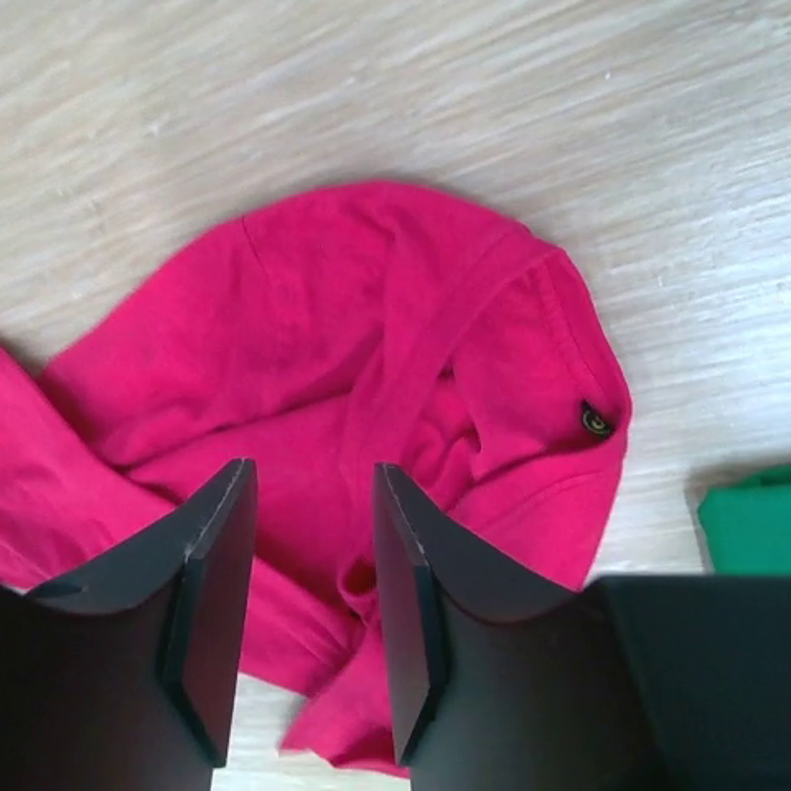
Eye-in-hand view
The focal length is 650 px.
- Is the red cloth at (x=350, y=328) located at the right of the gripper, in this picture? (Y/N)
- Y
- tcp to the red cloth at (x=350, y=328) along the approach axis, how far
(in cm) No need to be exact. Say it as you would aloud.
- fourteen centimetres
